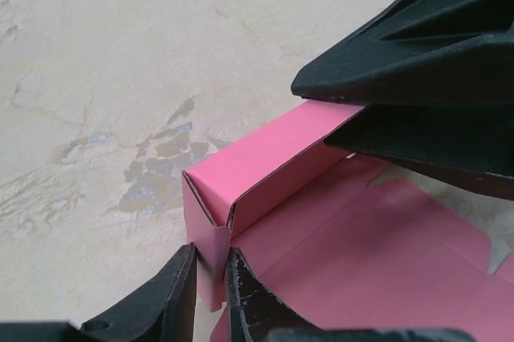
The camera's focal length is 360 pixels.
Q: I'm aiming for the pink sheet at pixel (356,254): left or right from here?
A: With the gripper as reference, the pink sheet at pixel (356,254) sits to the right.
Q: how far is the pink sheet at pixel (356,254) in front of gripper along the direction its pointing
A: The along-axis distance from the fingertips to the pink sheet at pixel (356,254) works out to 2.8 cm.
